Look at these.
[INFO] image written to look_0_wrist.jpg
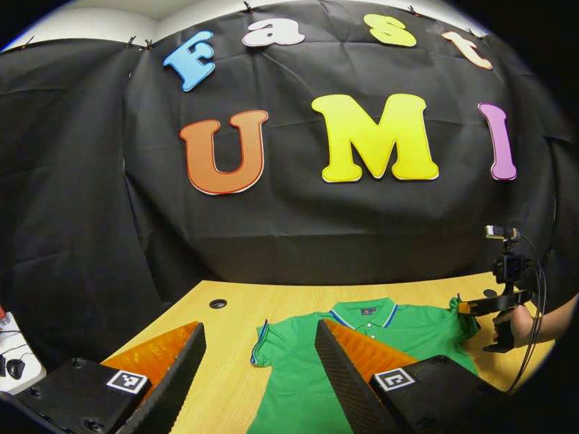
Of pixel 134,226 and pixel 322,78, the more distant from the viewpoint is pixel 134,226.
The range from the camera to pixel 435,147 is 53.5 cm.
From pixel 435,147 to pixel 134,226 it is 102.9 cm.
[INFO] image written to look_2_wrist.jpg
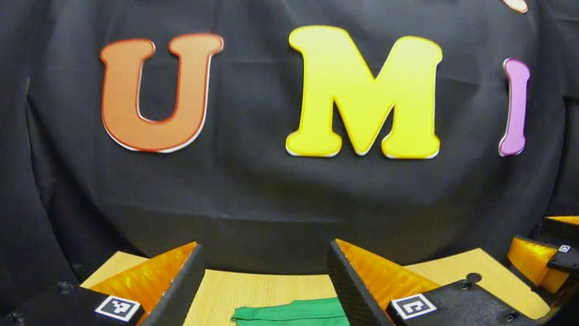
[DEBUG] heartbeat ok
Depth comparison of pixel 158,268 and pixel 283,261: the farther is pixel 283,261.
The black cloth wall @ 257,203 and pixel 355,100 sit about 31.1 cm from each other.
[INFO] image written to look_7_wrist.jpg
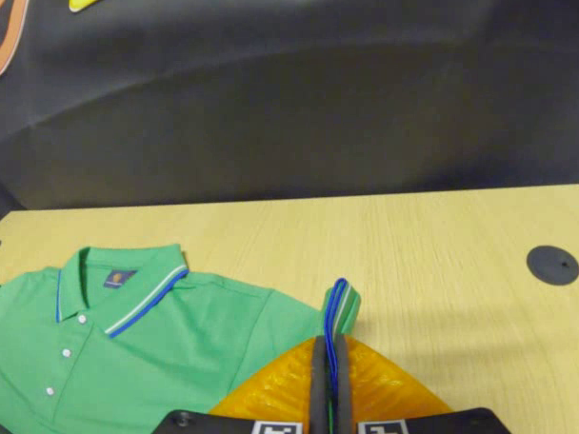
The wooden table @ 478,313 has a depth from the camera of 17.7 cm.
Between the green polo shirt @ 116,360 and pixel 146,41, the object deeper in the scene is pixel 146,41.
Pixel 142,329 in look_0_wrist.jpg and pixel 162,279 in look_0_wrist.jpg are 25.0 cm apart.
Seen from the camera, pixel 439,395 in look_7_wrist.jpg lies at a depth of 13.5 cm.
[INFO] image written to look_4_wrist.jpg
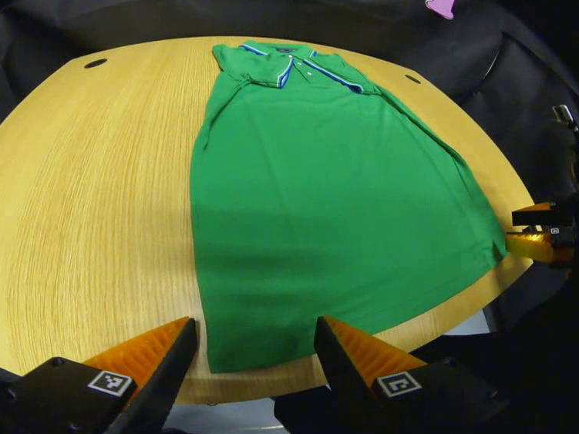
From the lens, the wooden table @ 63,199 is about 15.2 cm away.
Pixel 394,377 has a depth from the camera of 6.8 cm.
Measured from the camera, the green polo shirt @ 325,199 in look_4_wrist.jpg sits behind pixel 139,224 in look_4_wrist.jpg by 5.0 cm.
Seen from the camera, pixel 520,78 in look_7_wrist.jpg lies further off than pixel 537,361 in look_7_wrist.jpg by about 8.9 cm.
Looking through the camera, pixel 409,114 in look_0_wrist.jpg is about 53.1 cm away.
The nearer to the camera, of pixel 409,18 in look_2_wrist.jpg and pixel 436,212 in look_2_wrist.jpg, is pixel 409,18 in look_2_wrist.jpg.
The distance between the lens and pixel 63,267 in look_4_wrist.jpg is 12.5 cm.
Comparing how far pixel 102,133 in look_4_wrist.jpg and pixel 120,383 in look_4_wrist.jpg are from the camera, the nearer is pixel 120,383 in look_4_wrist.jpg.
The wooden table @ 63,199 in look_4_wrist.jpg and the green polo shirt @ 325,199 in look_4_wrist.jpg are 24.1 cm apart.
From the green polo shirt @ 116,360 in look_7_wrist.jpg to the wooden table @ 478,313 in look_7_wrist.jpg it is 27.6 cm.
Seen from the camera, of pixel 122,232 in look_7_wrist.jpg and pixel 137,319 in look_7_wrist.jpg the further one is pixel 122,232 in look_7_wrist.jpg.
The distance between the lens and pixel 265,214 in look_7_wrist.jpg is 34.5 cm.
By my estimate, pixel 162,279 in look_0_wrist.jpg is 73.5 cm from the camera.
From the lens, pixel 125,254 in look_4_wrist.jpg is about 14.7 cm away.
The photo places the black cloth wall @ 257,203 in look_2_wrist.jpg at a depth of 51.0 cm.
